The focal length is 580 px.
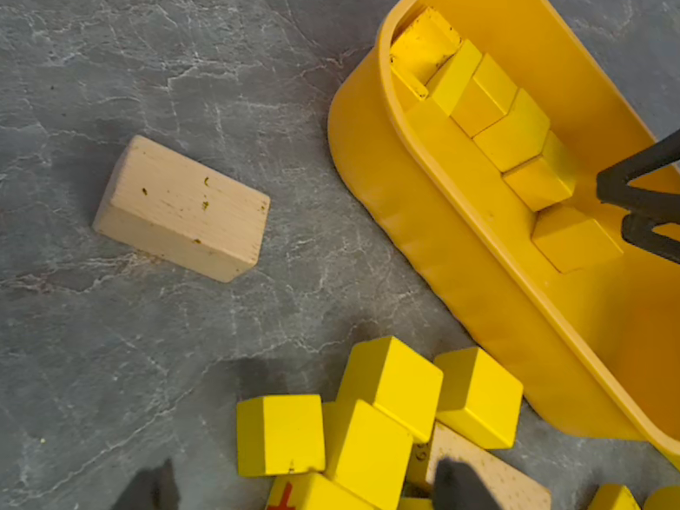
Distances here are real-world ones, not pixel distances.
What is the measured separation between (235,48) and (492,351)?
0.620ft

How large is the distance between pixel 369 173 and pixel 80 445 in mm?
157

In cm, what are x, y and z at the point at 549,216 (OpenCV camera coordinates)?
(12.4, -2.4, 36.5)

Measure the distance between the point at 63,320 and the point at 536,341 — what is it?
0.20 meters

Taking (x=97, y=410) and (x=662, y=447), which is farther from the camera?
(x=662, y=447)

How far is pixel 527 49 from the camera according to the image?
348mm

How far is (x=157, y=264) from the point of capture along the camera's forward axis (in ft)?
0.77

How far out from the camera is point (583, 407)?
290mm

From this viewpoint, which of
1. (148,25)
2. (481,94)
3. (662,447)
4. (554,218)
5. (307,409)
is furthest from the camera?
(554,218)

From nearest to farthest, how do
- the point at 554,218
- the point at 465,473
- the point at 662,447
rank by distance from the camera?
the point at 465,473
the point at 662,447
the point at 554,218

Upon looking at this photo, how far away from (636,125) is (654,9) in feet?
1.09

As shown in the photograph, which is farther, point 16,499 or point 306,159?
point 306,159

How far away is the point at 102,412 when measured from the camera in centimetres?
21.1

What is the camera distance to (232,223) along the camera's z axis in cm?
22.5

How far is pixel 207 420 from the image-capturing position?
232mm

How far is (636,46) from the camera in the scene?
21.35 inches

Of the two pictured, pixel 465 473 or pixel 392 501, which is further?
pixel 392 501

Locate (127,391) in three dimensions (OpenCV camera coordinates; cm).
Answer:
(-7.9, 4.6, 21.7)

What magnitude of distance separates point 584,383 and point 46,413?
0.724ft

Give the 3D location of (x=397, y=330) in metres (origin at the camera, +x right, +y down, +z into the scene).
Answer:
(0.027, 0.032, 0.297)

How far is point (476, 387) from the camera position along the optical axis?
27.4 cm

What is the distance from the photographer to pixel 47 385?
0.20 m

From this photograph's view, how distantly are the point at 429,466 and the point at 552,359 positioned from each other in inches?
2.78
